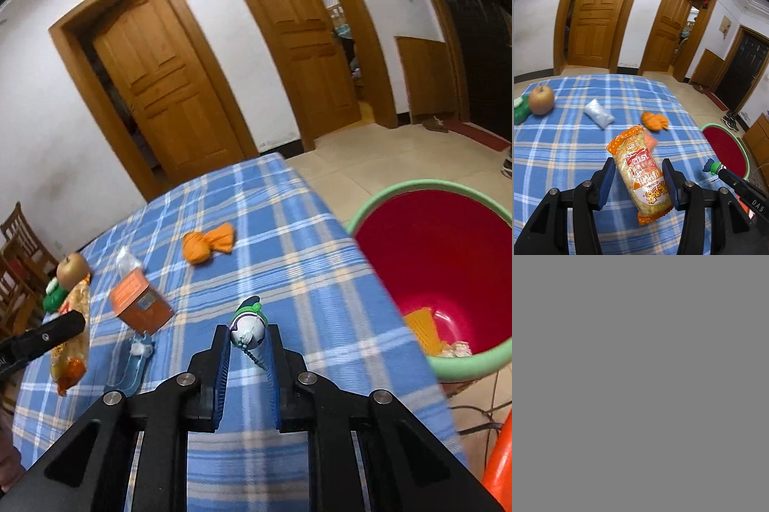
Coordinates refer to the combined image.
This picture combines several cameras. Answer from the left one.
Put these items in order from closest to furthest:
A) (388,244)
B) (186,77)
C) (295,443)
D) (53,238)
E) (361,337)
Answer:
1. (295,443)
2. (361,337)
3. (388,244)
4. (186,77)
5. (53,238)

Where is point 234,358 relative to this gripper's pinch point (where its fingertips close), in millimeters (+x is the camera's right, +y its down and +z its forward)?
(-14, 35, 46)

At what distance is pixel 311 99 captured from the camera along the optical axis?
70.19 inches

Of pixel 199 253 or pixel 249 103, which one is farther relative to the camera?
pixel 249 103

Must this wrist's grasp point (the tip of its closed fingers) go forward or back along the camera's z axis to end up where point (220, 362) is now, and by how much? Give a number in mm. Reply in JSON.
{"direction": "back", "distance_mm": 40}

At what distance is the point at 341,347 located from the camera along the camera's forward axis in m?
0.151

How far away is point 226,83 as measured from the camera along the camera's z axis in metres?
1.394

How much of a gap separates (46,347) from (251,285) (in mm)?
181

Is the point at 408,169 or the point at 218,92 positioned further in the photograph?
the point at 218,92

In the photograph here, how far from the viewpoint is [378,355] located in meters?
0.136

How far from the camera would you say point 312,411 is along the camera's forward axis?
0.205ft

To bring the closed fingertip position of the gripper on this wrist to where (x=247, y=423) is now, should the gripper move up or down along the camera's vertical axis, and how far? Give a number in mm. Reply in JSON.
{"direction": "down", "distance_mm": 66}

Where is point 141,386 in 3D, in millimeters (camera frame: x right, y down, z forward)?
(-103, 115, 178)

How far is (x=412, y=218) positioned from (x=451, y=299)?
0.192m

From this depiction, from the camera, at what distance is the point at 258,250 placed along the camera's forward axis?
255 mm

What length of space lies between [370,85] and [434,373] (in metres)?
2.504

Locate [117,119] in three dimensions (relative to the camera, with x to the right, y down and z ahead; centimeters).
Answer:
(-107.8, -109.8, 147.9)

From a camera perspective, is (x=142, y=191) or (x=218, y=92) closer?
(x=218, y=92)

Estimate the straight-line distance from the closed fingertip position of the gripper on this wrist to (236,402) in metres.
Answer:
0.062

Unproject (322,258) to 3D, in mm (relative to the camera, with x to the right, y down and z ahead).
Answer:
(60, 2, 215)

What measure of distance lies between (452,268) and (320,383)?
365 mm

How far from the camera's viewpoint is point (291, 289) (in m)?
0.204

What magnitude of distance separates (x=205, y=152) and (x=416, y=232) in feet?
6.584

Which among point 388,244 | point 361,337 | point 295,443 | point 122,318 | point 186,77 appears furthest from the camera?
point 186,77

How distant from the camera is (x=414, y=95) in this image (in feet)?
4.940

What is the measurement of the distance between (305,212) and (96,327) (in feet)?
0.997

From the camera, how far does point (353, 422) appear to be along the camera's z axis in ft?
0.191
